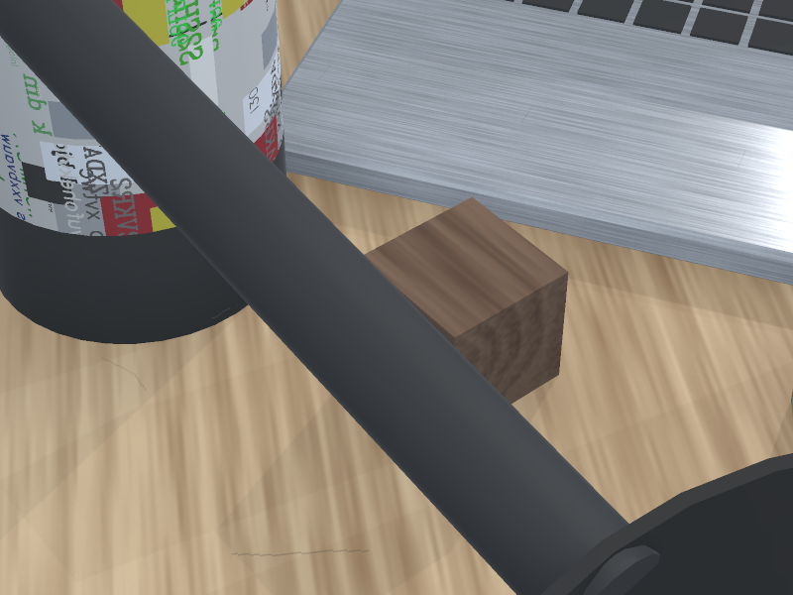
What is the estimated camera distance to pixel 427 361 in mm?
296

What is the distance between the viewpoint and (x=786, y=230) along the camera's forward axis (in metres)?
0.488

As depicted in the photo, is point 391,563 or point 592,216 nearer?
point 391,563

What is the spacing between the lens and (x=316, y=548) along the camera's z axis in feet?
1.382

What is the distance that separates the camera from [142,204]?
43.9 centimetres

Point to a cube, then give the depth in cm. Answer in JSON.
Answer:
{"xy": [484, 294], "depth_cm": 43.2}

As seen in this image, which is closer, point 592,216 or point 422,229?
point 422,229

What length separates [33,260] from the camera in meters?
0.459

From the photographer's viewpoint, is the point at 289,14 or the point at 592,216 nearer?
the point at 592,216

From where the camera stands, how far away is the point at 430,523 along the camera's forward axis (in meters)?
0.427

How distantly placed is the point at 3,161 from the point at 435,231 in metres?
0.113

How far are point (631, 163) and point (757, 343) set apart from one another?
0.235ft

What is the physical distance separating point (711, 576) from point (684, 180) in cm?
22.2

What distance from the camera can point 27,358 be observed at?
1.538 feet

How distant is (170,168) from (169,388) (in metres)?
0.148

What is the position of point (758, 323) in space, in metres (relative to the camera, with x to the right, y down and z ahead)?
(0.101, 0.007, 0.478)

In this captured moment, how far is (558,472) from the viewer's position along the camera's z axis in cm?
28.6

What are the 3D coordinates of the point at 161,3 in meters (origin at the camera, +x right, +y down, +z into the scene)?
(-0.055, -0.069, 0.401)
